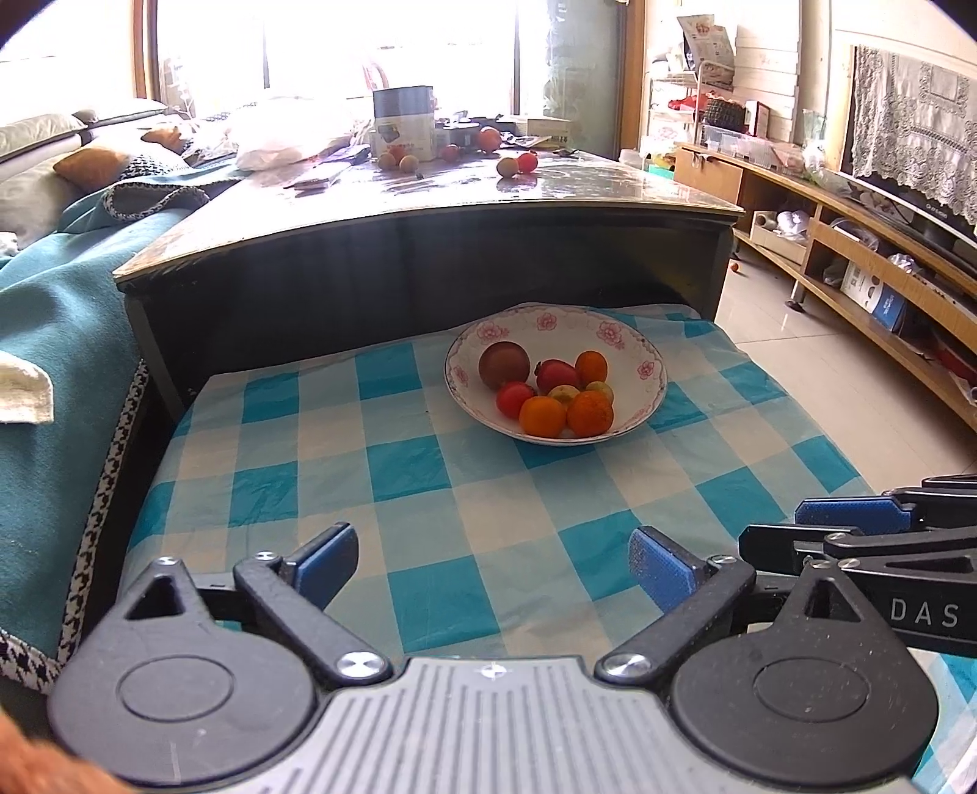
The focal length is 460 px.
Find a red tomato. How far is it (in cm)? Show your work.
Location: (513, 397)
Opposite edges: (502, 414), (523, 383)
Size in the image = √((523 - 502)² + (414 - 383)²) = 37 px
Actual size ≈ 2.8 cm
Depth = focal length · actual size / size in the image = 460 · 2.8 / 37 = 34.8 cm
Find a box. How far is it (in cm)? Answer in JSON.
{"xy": [403, 123], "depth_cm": 55.2}
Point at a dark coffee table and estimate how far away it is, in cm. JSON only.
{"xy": [428, 202], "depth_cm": 34.3}
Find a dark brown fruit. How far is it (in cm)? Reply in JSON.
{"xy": [504, 364], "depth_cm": 35.0}
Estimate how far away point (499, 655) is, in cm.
22.0
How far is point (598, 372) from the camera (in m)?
0.35
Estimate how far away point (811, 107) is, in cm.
106.4
